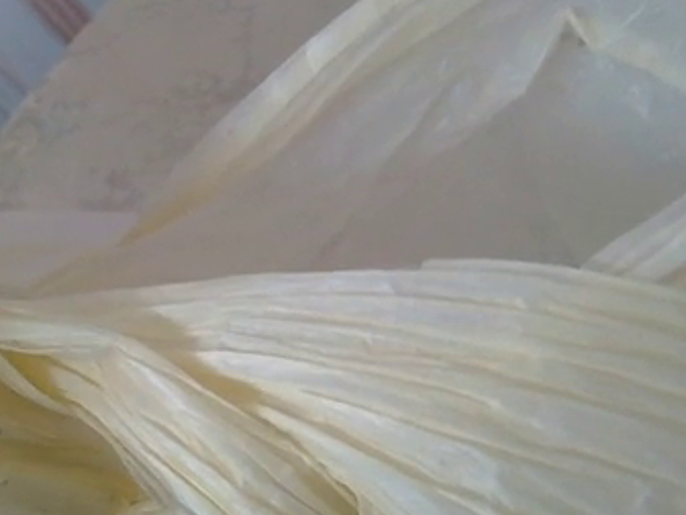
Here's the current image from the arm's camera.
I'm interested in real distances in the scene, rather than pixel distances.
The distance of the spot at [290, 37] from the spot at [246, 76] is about 3.6 cm.
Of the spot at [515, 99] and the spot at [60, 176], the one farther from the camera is the spot at [60, 176].
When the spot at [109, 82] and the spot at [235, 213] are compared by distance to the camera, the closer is the spot at [235, 213].
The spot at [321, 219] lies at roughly 39.7 cm from the camera.
